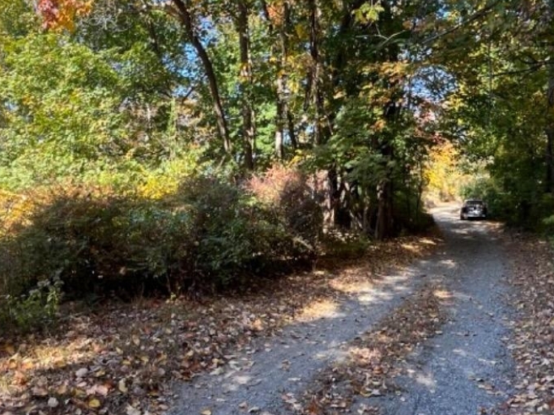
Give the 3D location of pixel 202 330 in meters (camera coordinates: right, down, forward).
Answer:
(-0.94, 1.51, 6.15)

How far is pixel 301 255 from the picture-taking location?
33.5 feet

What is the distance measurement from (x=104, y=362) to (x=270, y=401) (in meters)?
1.70

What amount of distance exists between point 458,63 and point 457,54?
2.40 meters

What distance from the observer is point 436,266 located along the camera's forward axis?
1195 centimetres

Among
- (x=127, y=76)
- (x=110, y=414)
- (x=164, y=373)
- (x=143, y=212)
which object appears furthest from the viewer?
(x=127, y=76)

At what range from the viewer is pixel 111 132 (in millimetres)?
14588

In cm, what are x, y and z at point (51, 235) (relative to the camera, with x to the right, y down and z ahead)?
(-307, 37, 666)

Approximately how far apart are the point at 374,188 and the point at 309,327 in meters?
8.86

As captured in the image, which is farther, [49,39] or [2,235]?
[49,39]

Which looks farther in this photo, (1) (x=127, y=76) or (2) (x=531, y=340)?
(1) (x=127, y=76)

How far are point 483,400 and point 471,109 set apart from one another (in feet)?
37.7

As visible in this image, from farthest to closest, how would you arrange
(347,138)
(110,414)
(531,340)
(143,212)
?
(347,138)
(143,212)
(531,340)
(110,414)

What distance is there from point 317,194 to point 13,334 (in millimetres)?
7136

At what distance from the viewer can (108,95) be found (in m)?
14.4

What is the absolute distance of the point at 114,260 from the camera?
726 cm

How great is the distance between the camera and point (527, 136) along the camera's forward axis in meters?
19.6

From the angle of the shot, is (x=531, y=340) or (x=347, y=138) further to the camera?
(x=347, y=138)

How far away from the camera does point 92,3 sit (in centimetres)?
1187

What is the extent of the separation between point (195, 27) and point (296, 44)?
282 centimetres

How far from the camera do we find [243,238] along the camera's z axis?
27.2ft

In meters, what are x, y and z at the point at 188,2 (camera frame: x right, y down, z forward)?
(-2.32, -5.30, 12.83)

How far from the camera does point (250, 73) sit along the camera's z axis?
1308cm
